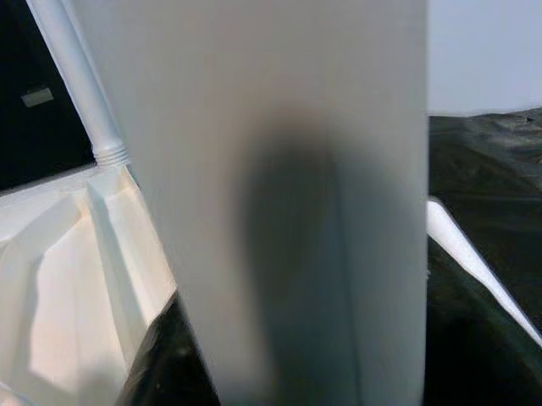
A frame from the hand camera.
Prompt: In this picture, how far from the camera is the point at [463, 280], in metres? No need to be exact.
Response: It's roughly 0.07 m from the lens.

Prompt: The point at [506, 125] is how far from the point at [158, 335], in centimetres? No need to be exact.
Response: 47 cm

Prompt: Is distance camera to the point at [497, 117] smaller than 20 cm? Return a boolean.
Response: false

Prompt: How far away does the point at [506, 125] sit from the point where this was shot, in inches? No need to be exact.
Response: Depth: 16 in.

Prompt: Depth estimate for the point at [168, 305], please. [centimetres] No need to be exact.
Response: Roughly 7 cm.

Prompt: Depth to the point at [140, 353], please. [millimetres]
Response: It's about 63 mm away.

